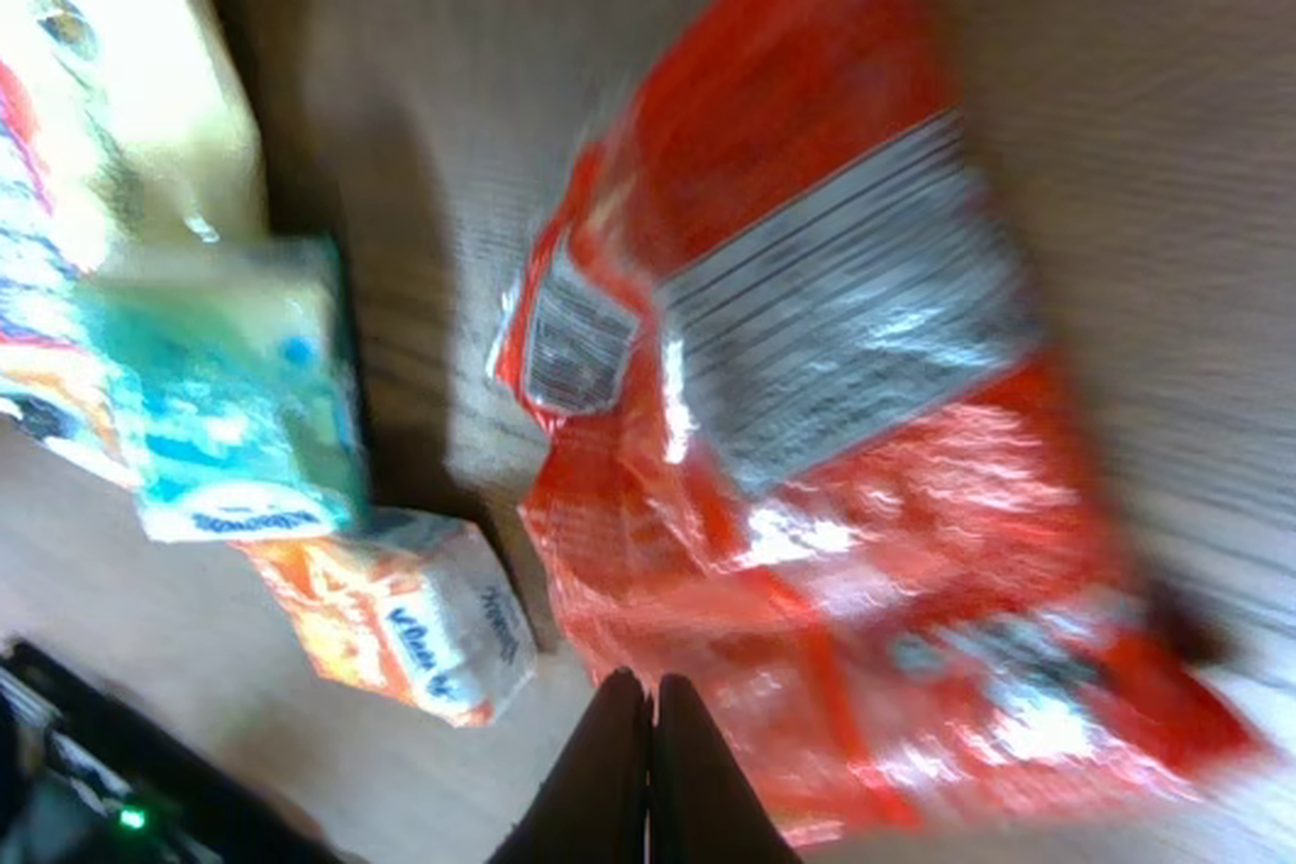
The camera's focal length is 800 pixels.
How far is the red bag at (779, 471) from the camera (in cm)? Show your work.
Real size ≈ 8.1 cm
Edges: (551, 573), (1048, 351)
Size in pixels = √((1048 − 551)² + (573 − 351)²) = 544 px
Distance from the camera = focal length × real size / size in pixels = 800 × 8.1 / 544 = 11.9 cm
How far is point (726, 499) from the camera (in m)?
0.112
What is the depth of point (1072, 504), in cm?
10.2
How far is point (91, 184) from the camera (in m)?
0.183
